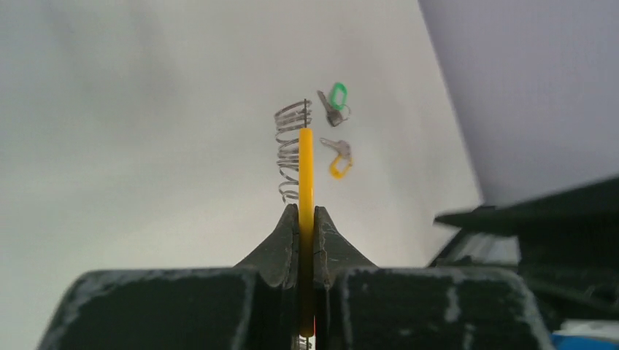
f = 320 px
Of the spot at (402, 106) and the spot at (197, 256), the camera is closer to the spot at (197, 256).
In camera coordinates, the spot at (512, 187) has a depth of 71.9 cm.
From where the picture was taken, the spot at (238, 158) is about 32.9 cm away.
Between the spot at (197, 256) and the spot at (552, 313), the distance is 27.1 cm.
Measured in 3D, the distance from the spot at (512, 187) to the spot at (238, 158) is 66.5 cm.
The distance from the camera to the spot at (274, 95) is 37.5 cm.
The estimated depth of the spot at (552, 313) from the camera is 19.6 cm.
